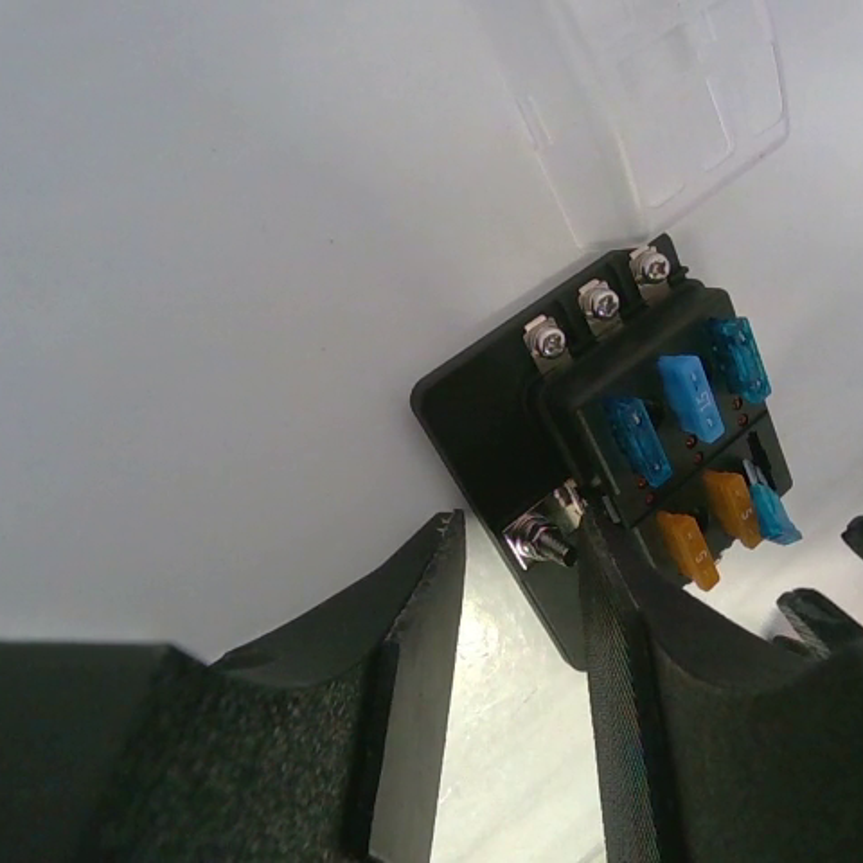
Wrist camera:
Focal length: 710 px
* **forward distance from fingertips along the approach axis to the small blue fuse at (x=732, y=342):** 2.6 cm
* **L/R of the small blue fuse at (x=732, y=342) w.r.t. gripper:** Right
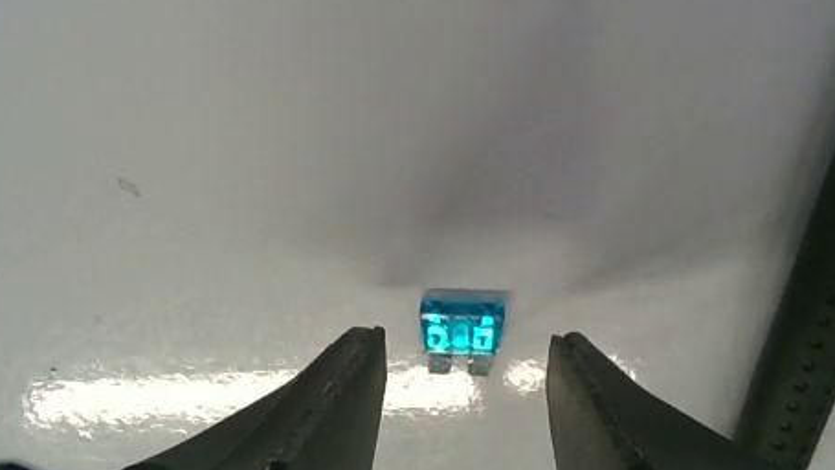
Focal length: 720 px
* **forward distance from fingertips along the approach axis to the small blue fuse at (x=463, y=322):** 1.1 cm
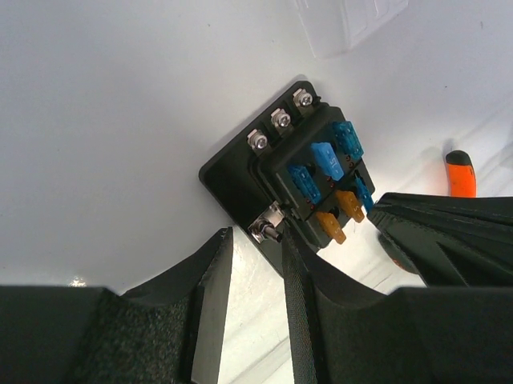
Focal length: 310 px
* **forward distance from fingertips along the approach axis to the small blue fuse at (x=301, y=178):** 1.2 cm
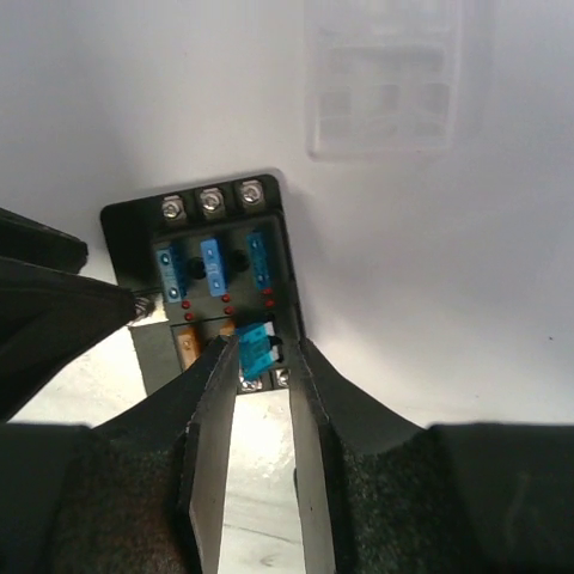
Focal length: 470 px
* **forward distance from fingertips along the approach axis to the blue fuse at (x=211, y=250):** 3.0 cm
